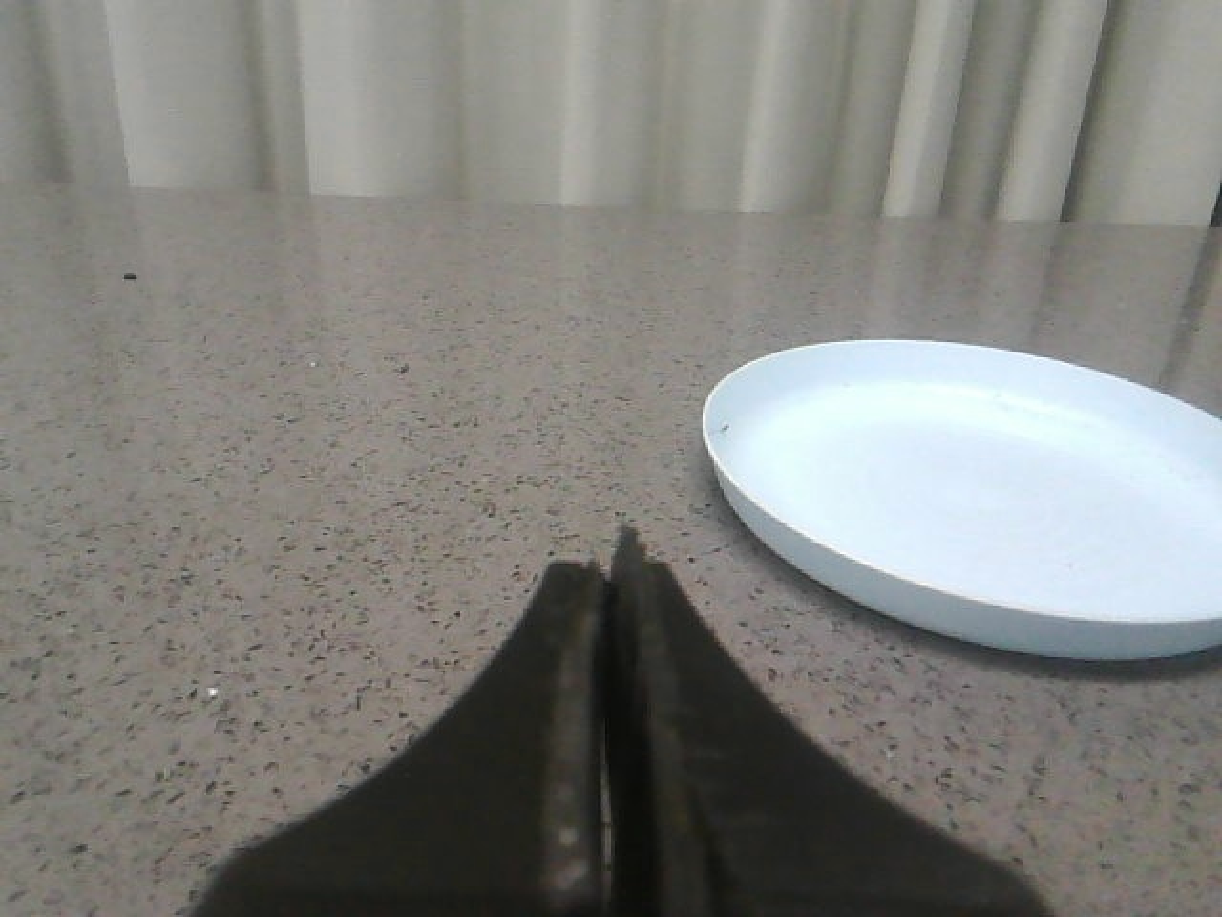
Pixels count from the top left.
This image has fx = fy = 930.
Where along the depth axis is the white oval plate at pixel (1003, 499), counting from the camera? Somewhere near 0.311 m.
